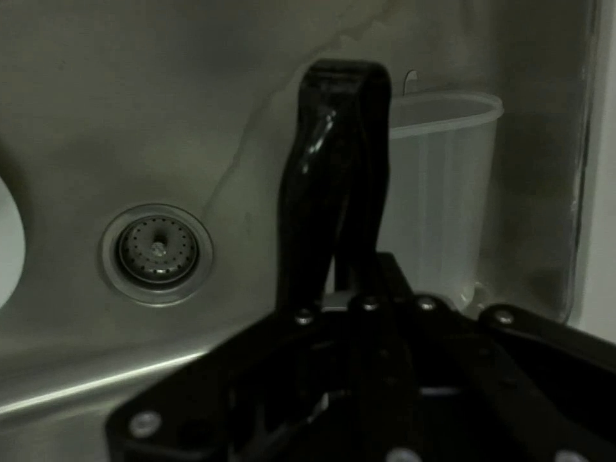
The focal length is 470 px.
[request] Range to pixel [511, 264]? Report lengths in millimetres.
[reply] 482 millimetres
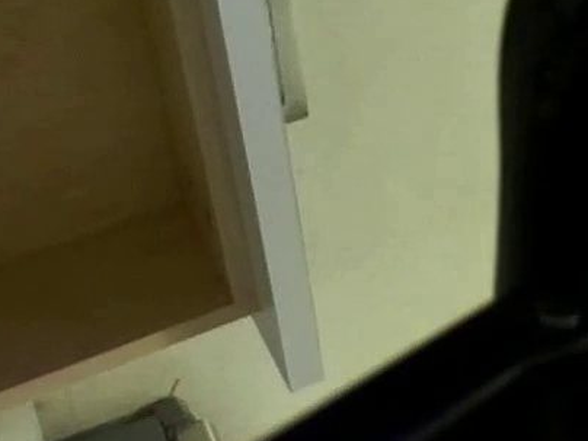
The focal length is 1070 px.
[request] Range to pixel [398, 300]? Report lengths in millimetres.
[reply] 1869 millimetres
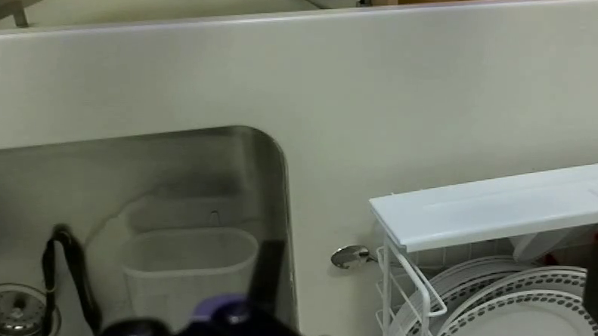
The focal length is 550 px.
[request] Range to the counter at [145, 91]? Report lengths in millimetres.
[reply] 537 millimetres
